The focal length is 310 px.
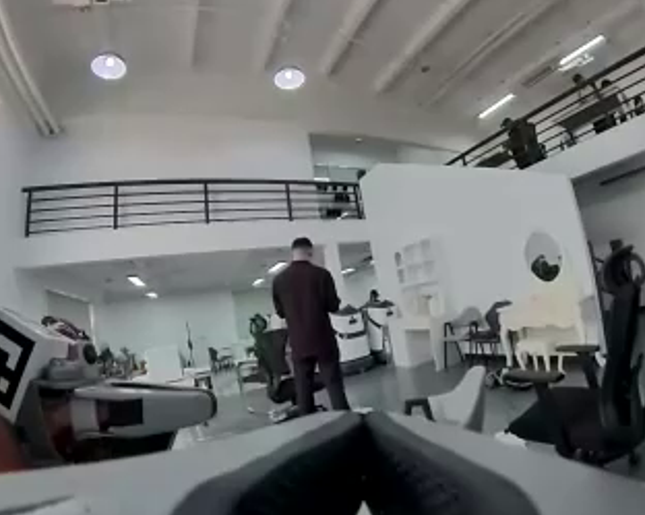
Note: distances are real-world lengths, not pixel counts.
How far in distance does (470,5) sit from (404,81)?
2470 millimetres

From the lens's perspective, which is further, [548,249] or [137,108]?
[137,108]

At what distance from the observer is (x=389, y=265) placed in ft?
18.19

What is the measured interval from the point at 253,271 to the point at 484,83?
7522mm

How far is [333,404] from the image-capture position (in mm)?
2423

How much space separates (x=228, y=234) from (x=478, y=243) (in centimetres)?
403.8

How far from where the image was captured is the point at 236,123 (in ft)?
19.37

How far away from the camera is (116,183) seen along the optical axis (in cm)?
489.3

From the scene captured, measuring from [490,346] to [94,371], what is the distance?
13.939ft

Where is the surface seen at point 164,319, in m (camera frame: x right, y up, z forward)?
(-3.778, -1.455, 7.094)

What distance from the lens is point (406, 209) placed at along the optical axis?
16.977 ft

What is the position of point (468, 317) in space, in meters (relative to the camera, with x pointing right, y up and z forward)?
(2.012, -0.846, 3.984)

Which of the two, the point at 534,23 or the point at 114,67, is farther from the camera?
the point at 534,23

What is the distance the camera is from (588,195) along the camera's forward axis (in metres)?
4.10

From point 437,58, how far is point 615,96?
410.0 centimetres

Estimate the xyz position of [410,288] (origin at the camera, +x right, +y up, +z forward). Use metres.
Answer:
(1.460, -0.523, 5.035)

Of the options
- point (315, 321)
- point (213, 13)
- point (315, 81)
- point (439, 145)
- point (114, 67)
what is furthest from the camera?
point (439, 145)

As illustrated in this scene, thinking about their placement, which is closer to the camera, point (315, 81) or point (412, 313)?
point (412, 313)

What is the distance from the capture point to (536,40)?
17.010 feet

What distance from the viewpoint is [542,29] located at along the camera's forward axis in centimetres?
487.7

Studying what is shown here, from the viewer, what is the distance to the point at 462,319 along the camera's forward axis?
13.237 feet

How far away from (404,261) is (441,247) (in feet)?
2.63

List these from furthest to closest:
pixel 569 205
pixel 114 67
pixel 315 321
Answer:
pixel 114 67 > pixel 569 205 > pixel 315 321
